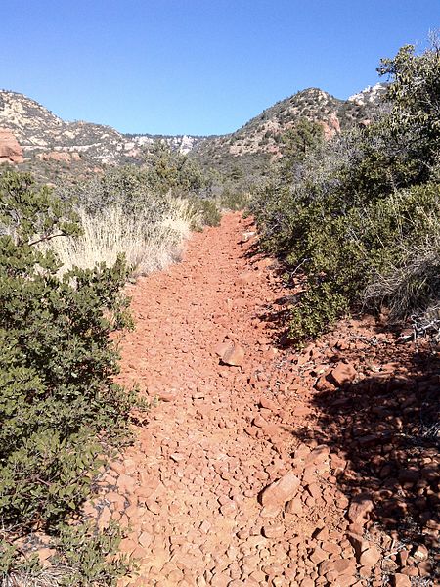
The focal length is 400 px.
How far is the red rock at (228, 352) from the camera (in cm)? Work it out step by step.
Endpoints: (216, 353), (244, 353)
Real size ≈ 29.9 cm
Apparent size = 244 - 216 = 28 px
Depth = focal length * real size / apparent size = 400 * 29.9 / 28 = 427.1 cm
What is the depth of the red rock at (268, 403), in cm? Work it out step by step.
Endpoints: (258, 401), (278, 409)
Real size ≈ 17.9 cm
Apparent size = sqrt((278 - 258)^2 + (409 - 401)^2) = 22 px
Depth = focal length * real size / apparent size = 400 * 17.9 / 22 = 325.5 cm
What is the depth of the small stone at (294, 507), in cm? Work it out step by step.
Endpoints: (297, 496), (297, 515)
Real size ≈ 11.2 cm
Apparent size = 515 - 496 = 19 px
Depth = focal length * real size / apparent size = 400 * 11.2 / 19 = 235.8 cm
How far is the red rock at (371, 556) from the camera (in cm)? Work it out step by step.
Endpoints: (372, 545), (372, 567)
Real size ≈ 10.3 cm
Apparent size = 567 - 545 = 22 px
Depth = focal length * real size / apparent size = 400 * 10.3 / 22 = 187.3 cm
